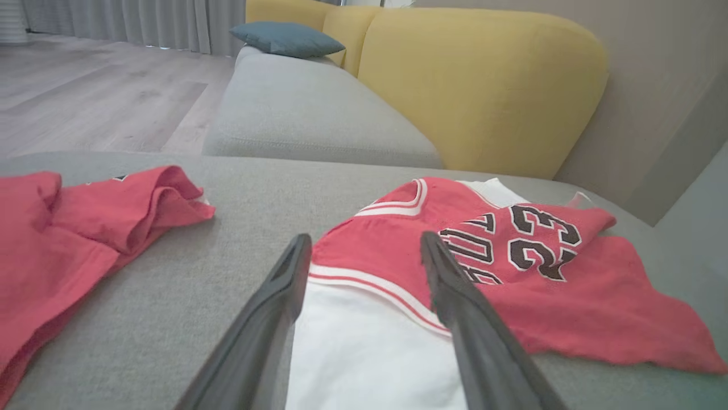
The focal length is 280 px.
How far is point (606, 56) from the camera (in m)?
0.605
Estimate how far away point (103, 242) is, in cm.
19.6
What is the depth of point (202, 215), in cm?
24.0
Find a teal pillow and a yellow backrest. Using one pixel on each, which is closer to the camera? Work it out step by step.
Teal pillow: at (288, 39), depth ≈ 142.2 cm
Yellow backrest: at (483, 86), depth ≈ 64.4 cm
Compare the depths: 64.4 < 142.2
Closer: yellow backrest
